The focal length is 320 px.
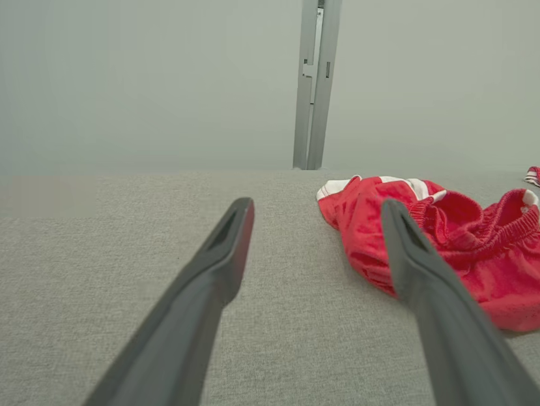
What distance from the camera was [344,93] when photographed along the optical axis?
735 mm

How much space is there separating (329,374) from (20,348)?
214mm

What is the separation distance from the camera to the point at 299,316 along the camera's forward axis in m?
0.253

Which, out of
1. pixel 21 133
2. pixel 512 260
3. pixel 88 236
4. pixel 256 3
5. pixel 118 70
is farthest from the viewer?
pixel 21 133

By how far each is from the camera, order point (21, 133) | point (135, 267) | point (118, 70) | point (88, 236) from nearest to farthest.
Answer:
point (135, 267) → point (88, 236) → point (118, 70) → point (21, 133)

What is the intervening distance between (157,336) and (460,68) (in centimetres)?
88.7

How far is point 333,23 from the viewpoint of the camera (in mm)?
658

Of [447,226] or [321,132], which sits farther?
[321,132]

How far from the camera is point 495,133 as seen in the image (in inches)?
31.70

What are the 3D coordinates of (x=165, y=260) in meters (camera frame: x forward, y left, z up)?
(0.306, 0.096, -0.052)

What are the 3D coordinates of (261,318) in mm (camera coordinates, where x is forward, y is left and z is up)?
(252, 6, -89)

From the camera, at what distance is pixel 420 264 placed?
2.94 inches

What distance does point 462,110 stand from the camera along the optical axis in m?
0.768

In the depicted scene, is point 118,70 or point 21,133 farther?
point 21,133

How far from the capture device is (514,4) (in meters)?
0.642

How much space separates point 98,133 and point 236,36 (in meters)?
0.386

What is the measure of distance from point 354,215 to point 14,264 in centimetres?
31.1

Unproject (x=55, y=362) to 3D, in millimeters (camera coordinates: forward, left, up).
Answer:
(225, 143, -107)

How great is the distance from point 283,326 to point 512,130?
91.5 cm

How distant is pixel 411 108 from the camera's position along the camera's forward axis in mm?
760

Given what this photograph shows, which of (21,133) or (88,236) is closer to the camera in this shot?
(88,236)

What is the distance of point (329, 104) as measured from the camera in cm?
74.7

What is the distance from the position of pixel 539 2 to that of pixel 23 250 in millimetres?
1058
